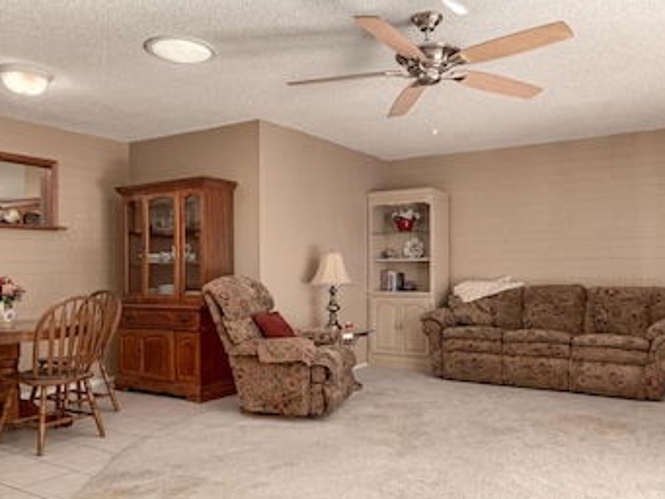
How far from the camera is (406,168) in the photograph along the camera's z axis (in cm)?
726

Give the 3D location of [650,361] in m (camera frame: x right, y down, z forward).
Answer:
(2.58, 0.91, 4.84)

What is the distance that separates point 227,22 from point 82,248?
3334mm

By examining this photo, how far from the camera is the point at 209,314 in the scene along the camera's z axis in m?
5.17

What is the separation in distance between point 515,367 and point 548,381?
1.02ft

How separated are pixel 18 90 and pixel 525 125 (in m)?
4.17

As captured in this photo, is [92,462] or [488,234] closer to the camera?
[92,462]

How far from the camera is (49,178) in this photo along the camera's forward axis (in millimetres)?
5585

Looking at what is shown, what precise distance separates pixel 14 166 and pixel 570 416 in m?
5.00

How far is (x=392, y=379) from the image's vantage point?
19.6ft

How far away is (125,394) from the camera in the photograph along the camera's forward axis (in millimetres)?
5409

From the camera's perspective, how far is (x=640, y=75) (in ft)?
13.7

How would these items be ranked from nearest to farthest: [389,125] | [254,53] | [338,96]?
[254,53] → [338,96] → [389,125]

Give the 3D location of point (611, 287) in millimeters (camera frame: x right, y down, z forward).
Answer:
(2696, 370, 5790)

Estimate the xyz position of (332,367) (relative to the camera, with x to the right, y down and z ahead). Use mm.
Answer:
(2, 852, 4341)

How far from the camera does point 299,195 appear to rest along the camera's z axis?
5916 mm

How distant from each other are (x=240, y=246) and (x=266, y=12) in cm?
269

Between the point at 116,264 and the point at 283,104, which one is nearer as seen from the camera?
the point at 283,104

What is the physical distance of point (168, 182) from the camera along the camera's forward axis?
17.7 ft

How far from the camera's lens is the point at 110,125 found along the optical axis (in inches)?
220

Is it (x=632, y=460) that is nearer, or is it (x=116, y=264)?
(x=632, y=460)

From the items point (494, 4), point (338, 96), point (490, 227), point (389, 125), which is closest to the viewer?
point (494, 4)

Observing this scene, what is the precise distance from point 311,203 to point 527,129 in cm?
221
